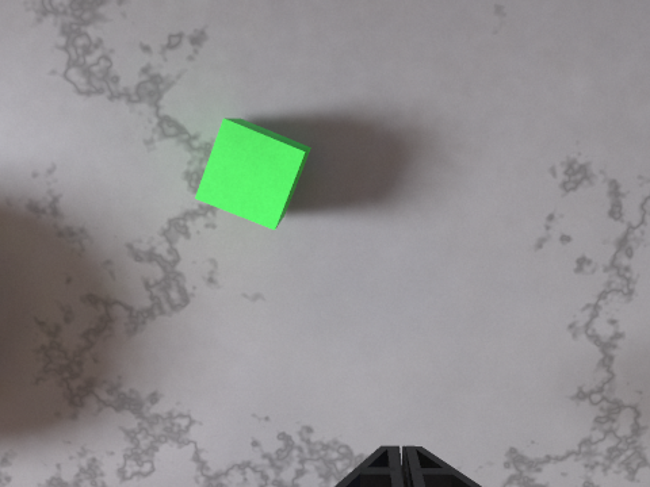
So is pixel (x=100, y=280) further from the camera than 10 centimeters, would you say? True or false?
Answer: true
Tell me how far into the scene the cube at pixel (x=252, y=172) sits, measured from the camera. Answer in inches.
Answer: 5.6 inches
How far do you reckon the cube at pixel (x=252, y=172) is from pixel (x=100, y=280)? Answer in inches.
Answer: 2.5 inches
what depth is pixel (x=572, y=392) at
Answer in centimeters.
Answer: 17.5 centimeters
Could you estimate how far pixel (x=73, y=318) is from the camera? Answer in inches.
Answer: 7.0 inches
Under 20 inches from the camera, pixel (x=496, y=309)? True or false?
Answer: true
